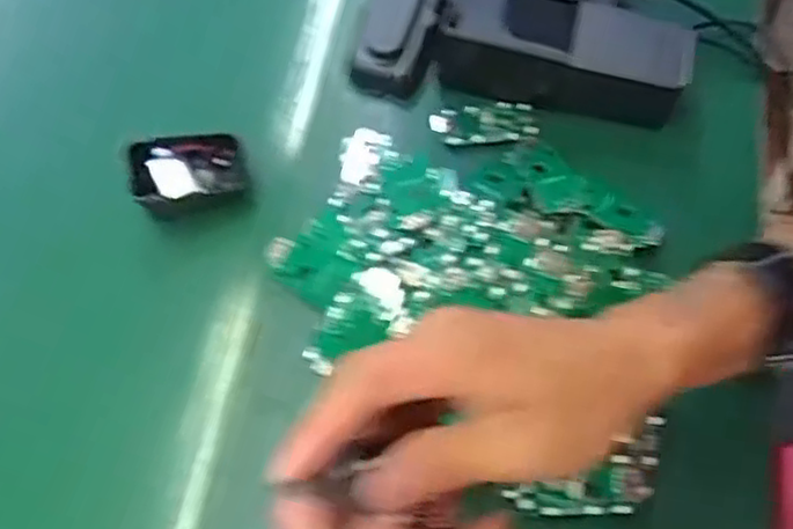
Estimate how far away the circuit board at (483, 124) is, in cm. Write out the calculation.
Edge pixels: (431, 130), (537, 118)
Physical size ≈ 7.0 cm
Size in pixels = √((537 - 431)² + (130 - 118)²) = 107 px
Focal length ≈ 800 px
Distance from the camera = focal length × physical size / size in pixels = 800 × 7.0 / 107 = 52.3 cm
